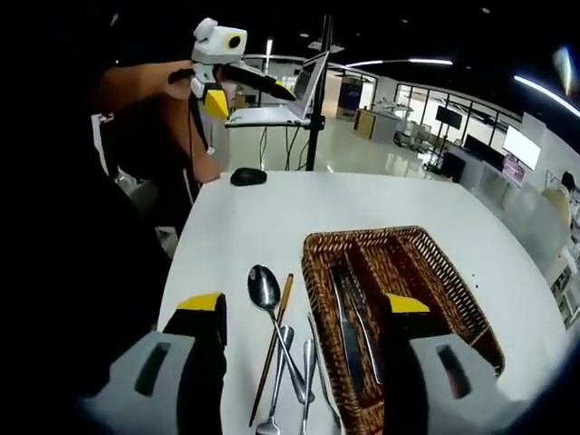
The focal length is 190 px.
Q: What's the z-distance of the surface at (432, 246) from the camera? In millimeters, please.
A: Roughly 304 mm from the viewpoint.
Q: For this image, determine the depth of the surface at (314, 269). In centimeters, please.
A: I'd estimate 23.8 cm.
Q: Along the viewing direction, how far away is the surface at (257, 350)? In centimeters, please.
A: It's roughly 18.1 cm from the lens.
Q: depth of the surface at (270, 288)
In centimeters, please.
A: 23.8 cm from the camera.
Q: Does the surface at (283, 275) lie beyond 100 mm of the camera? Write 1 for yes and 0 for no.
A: 1
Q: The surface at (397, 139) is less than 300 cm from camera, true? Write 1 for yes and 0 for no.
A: 0
